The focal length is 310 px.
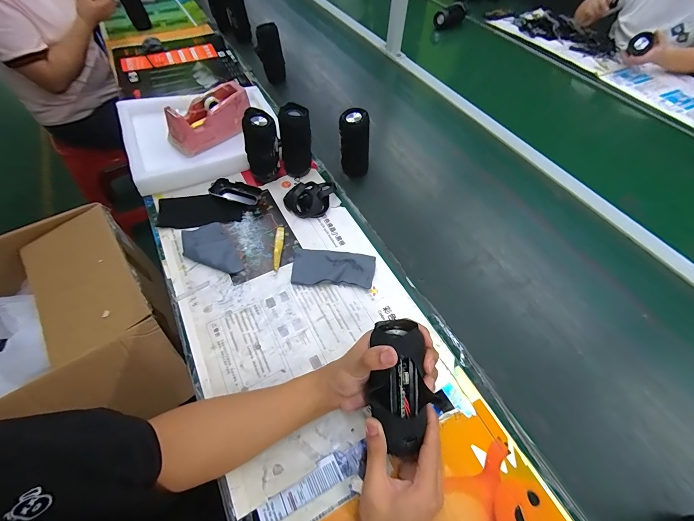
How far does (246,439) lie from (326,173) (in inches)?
22.23

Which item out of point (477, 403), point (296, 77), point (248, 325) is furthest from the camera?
point (296, 77)

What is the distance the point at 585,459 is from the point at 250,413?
0.475 meters

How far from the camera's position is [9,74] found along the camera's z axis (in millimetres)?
981

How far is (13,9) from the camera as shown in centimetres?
87.5

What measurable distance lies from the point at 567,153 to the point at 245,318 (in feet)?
4.894

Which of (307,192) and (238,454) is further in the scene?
(307,192)

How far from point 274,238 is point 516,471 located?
1.767 ft

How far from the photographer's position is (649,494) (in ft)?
1.371

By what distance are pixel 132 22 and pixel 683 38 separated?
2.221m

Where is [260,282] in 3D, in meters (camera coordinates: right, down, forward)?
(-0.160, 0.040, 0.569)

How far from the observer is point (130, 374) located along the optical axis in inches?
23.19

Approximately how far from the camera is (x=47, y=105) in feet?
3.591

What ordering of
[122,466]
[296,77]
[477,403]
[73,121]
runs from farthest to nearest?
[73,121]
[296,77]
[477,403]
[122,466]

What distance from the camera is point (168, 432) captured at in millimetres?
369

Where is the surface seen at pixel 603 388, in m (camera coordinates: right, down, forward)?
(0.408, 0.204, 0.486)

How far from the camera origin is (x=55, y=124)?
3.803ft

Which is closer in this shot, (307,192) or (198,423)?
(198,423)

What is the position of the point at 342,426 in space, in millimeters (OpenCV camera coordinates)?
(-6, 238, 437)

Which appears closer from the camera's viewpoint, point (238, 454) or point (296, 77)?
point (238, 454)

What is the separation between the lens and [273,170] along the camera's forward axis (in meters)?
0.683

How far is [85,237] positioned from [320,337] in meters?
0.603

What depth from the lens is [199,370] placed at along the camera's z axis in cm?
47.7
